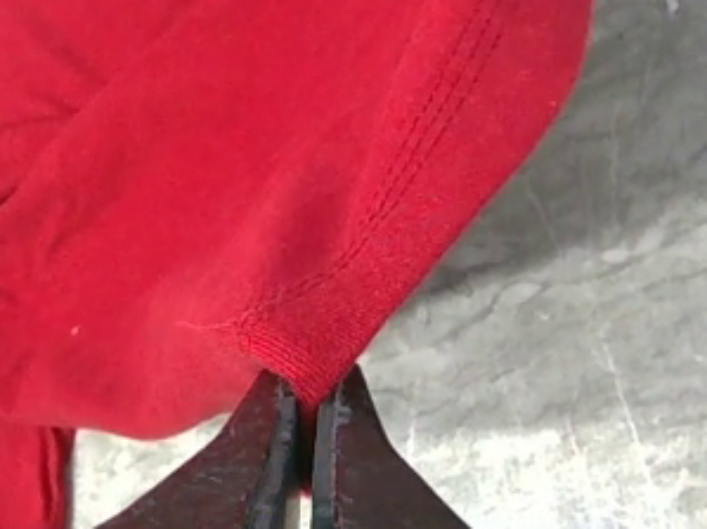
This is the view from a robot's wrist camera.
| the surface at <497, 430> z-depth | 0.370 m |
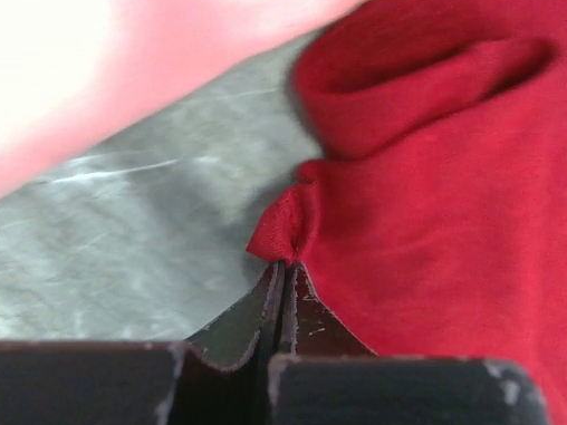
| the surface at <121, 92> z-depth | 0.107 m |
